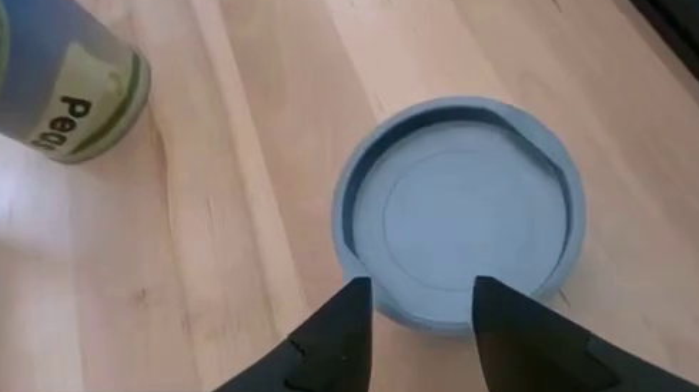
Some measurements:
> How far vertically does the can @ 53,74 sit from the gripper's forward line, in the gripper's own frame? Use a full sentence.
The gripper's vertical error to the can @ 53,74, expressed in its own frame, is 0.047 m up.
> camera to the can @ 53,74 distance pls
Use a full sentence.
The depth of the can @ 53,74 is 0.180 m.
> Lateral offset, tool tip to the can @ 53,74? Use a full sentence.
Laterally, the can @ 53,74 lies away from the gripper tips by 0.141 m left.
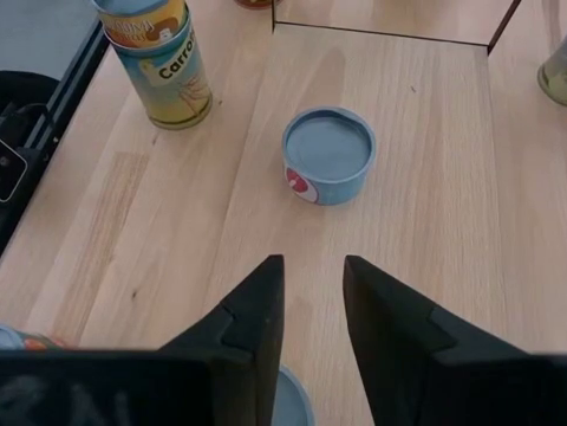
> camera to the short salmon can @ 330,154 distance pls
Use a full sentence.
The depth of the short salmon can @ 330,154 is 0.271 m.
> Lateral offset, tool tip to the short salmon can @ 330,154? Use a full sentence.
Laterally, the short salmon can @ 330,154 lies away from the gripper tips by 0.025 m right.
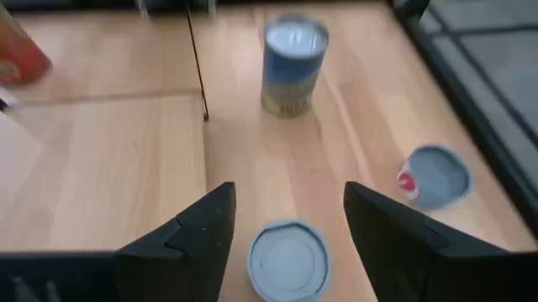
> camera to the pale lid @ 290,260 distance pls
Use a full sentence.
The depth of the pale lid @ 290,260 is 0.210 m.
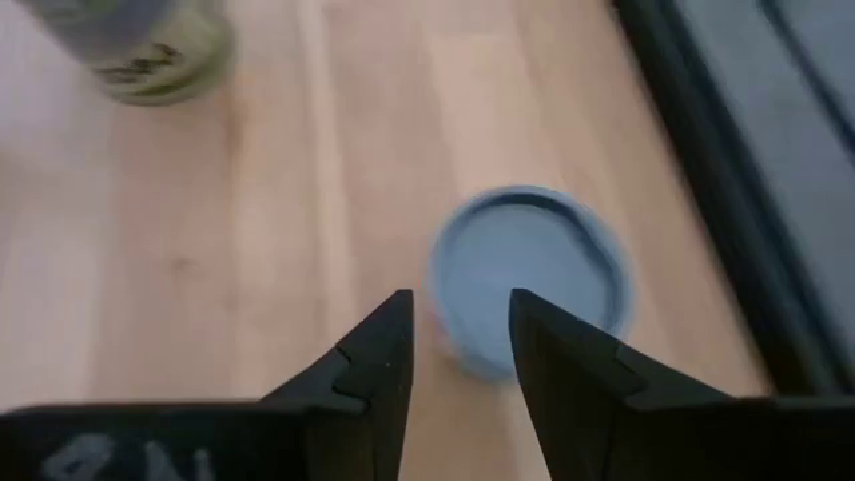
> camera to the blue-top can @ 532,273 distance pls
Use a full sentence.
The depth of the blue-top can @ 532,273 is 0.149 m.
